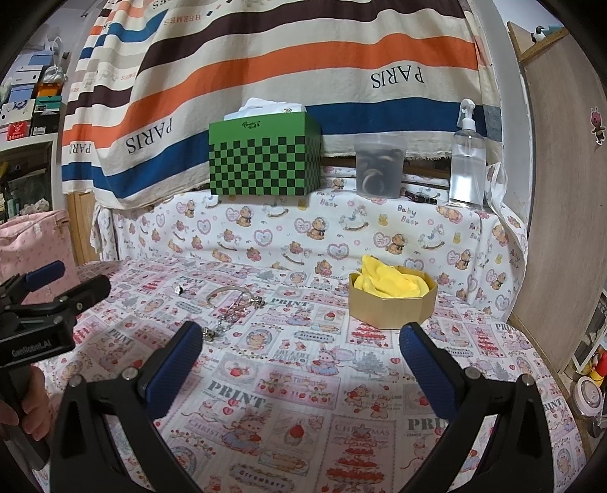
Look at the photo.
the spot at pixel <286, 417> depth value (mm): 153
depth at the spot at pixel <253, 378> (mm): 190
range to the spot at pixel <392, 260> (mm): 369
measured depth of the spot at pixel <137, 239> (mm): 517
